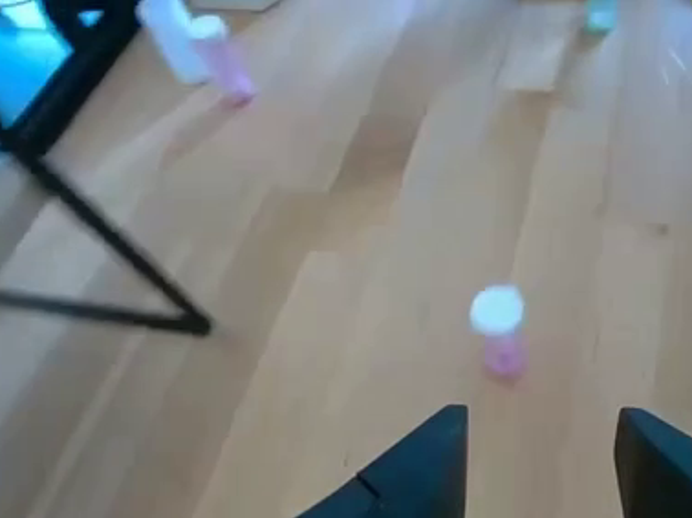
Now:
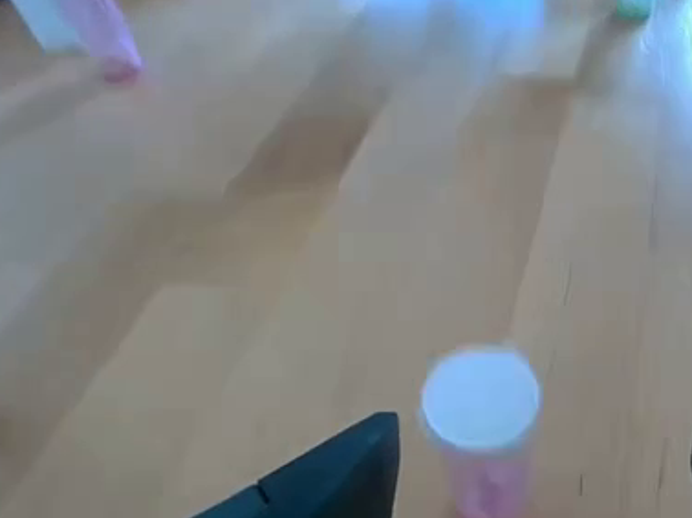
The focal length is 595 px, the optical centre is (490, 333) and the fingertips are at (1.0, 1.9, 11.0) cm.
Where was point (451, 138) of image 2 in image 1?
[470, 143]
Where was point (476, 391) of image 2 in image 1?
[494, 309]
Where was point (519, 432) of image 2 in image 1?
[513, 325]
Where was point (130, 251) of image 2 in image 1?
[279, 233]
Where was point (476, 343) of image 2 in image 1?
[492, 281]
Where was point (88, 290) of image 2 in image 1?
[262, 259]
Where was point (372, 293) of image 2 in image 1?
[429, 255]
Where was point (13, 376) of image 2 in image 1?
[234, 311]
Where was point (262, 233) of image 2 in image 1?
[357, 217]
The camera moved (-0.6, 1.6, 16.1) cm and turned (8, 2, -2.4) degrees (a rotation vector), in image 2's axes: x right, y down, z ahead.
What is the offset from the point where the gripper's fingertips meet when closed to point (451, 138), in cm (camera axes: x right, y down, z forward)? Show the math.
In image 1: (470, 143)
Lens distortion: small
Without the rotation = (470, 143) rotated by (-8, -2, 2.4) degrees = (456, 230)
Disparity in y = 230 - 138 = 92 px
Pixels from centre = 230 - 333 = -103 px
Depth = (focal length * move down - pixels from centre * move ahead) / disparity = (595 * 1.6 - (-103) * 16.1) / 92 = (952 - (-1658.3)) / 92 = 2610.3 / 92 = 28.4 cm
Right of the camera = (x - centre x) * depth / focal length = (451 - 490) * 28.4 / 595 = -1.9 cm
Down from the camera = (y - centre y) * depth / focal length = (138 - 333) * 28.4 / 595 = -9.3 cm
From the fingertips = (right, down, depth) - fingertips = (-1.9, -9.3, 28.4) - (1.0, 1.9, 11.0) = (-2.9, -11.2, 17.4) cm
Would the fingertips close on that exact spot? no
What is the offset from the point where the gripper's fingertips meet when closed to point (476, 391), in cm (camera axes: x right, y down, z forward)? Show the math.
In image 1: (494, 309)
Lens distortion: small
Without the rotation = (494, 309) rotated by (-8, -2, 2.4) degrees = (472, 392)
Disparity in x = 472 - 476 = -4 px, too small to triangulate
Depth ~ 13.5 cm
Right of the camera = (x - centre x) * depth / focal length = (476 - 490) * 13.5 / 595 = -0.3 cm
Down from the camera = (y - centre y) * depth / focal length = (391 - 333) * 13.5 / 595 = 1.3 cm
From the fingertips = (right, down, depth) - fingertips = (-0.3, 1.3, 13.5) - (1.0, 1.9, 11.0) = (-1.3, -0.6, 2.5) cm
Would the fingertips close on that exact spot? no
